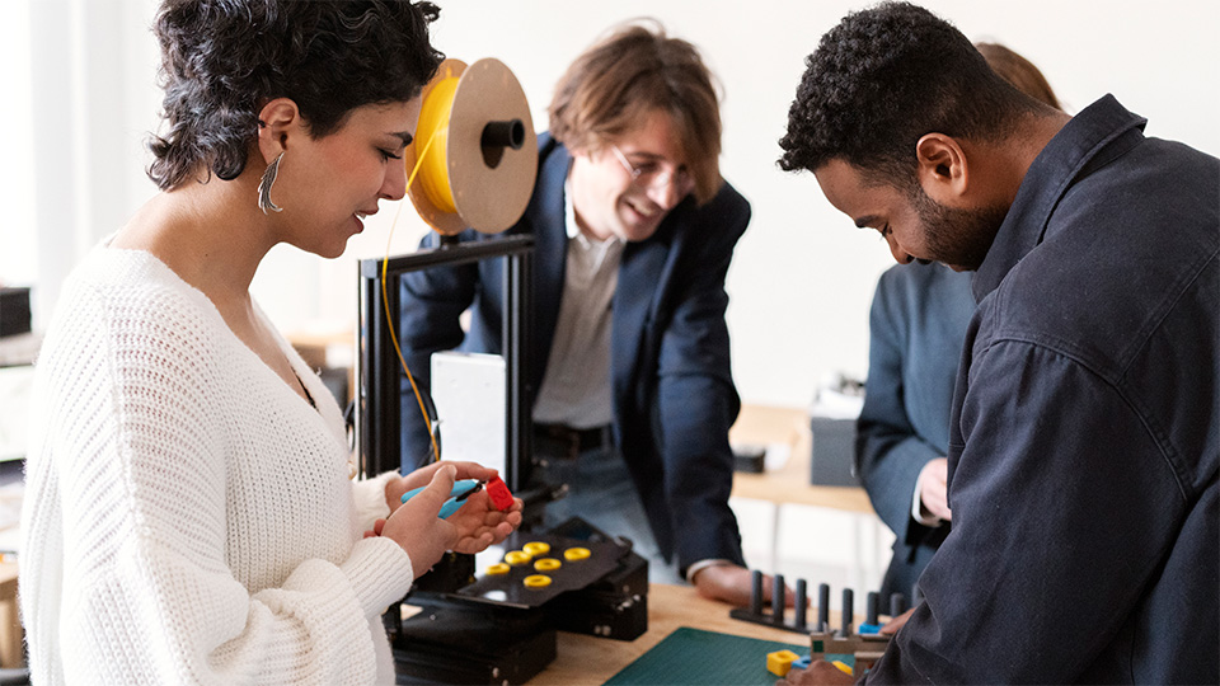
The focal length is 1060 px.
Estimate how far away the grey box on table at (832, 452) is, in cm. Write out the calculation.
Endpoints: (834, 418), (834, 487)
Real size ≈ 16.8 cm
Size in pixels = 487 - 418 = 69 px
Depth = focal length · real size / size in pixels = 1060 · 16.8 / 69 = 258.1 cm
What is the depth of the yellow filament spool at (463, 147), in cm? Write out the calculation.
Endpoints: (483, 58), (483, 233)
Real size ≈ 24.5 cm
Size in pixels = 233 - 58 = 175 px
Depth = focal length · real size / size in pixels = 1060 · 24.5 / 175 = 148.4 cm
